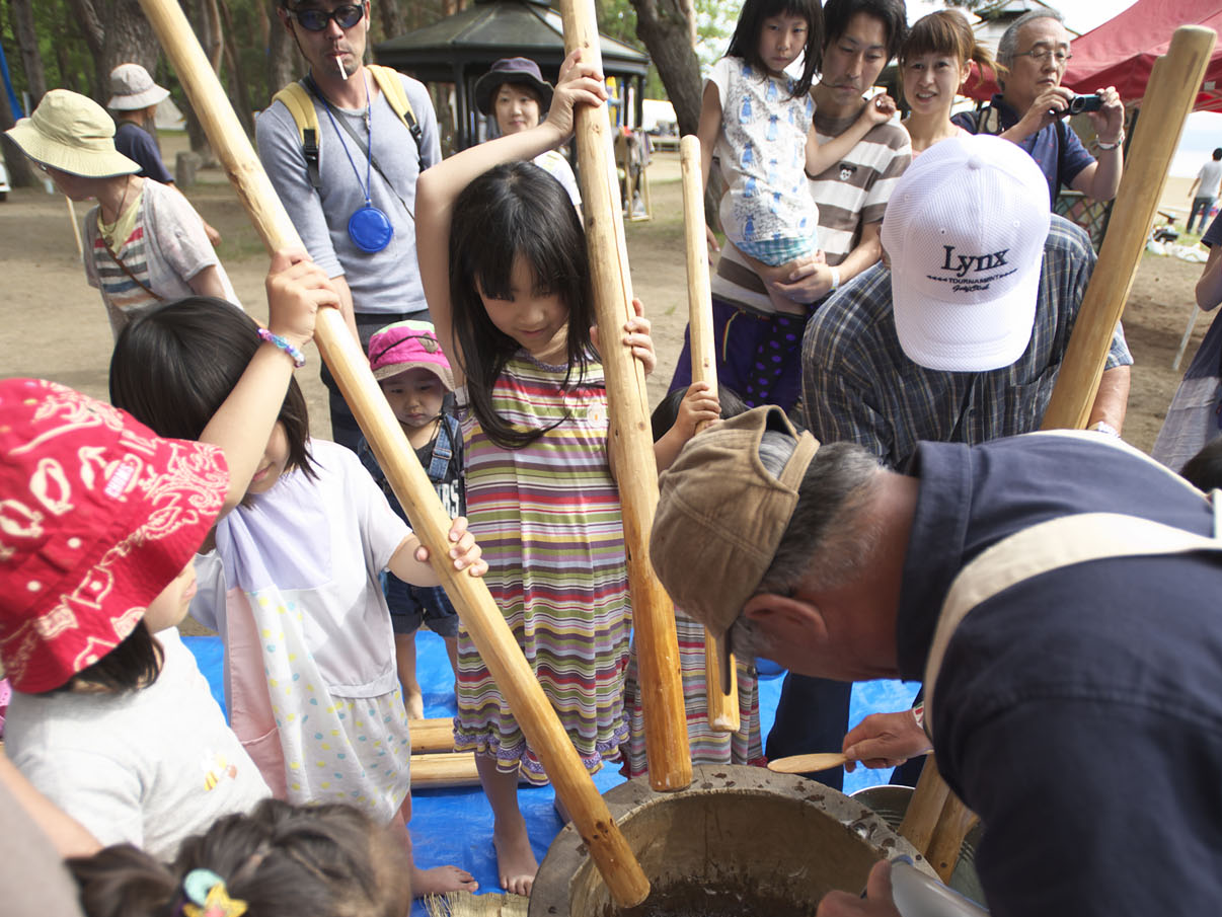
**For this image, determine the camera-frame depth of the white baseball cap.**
1.17m

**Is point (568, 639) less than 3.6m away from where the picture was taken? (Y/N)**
Y

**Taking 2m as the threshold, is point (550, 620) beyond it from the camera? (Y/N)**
N

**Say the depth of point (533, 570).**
1.41m

